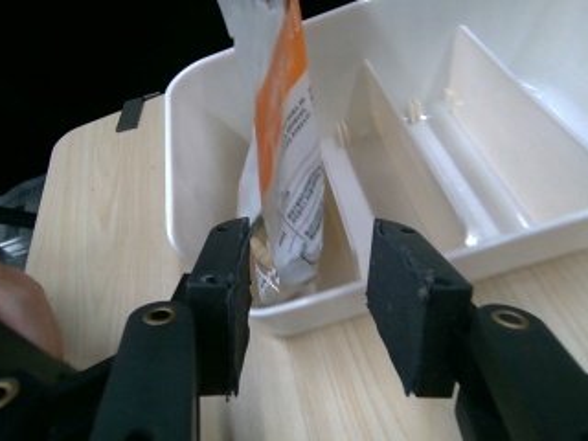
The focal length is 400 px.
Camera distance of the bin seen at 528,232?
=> 16.6 cm.
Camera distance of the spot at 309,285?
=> 18.3 cm.
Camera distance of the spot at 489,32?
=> 25.1 cm.
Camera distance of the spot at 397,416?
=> 18.6 cm.
